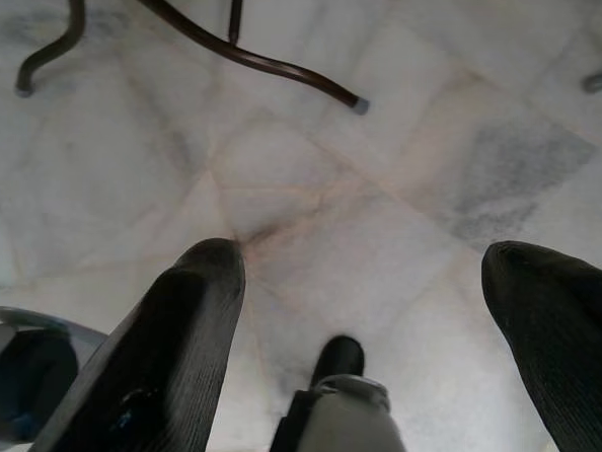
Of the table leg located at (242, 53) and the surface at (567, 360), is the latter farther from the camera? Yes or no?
No.

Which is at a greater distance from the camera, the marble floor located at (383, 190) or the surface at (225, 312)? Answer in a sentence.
Between the marble floor located at (383, 190) and the surface at (225, 312), the object deeper in the scene is the marble floor located at (383, 190).

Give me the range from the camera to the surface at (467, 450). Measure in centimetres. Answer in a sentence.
From where the picture was taken, the surface at (467, 450) is about 59.6 cm away.

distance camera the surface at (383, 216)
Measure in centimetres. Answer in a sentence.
In camera coordinates, the surface at (383, 216) has a depth of 66.1 cm.

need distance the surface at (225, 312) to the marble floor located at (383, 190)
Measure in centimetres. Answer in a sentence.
In the real scene, the surface at (225, 312) and the marble floor located at (383, 190) are separated by 60.8 cm, point to point.

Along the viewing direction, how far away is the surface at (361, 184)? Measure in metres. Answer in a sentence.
Along the camera's viewing axis, the surface at (361, 184) is 0.674 m out.

